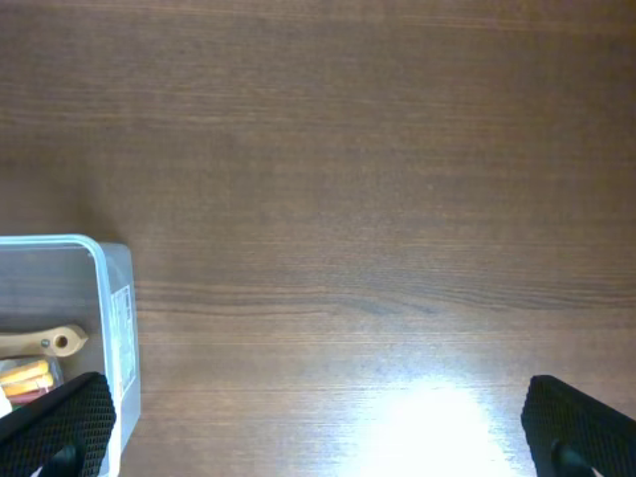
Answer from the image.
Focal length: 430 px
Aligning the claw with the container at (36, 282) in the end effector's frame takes 248 mm to the left and 123 mm down.
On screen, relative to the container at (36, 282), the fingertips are lower.
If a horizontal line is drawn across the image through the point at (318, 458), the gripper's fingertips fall above it.
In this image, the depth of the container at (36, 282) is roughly 379 mm.
